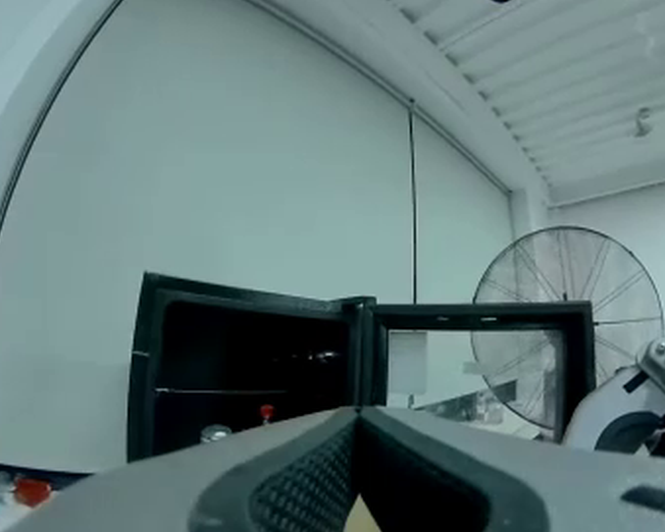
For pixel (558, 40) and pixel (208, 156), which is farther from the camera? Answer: Pixel (558, 40)
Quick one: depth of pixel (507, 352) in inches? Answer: 17.0 in
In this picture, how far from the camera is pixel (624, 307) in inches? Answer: 31.9 in
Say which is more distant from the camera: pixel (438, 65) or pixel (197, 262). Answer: Pixel (438, 65)
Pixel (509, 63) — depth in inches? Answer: 66.8 in
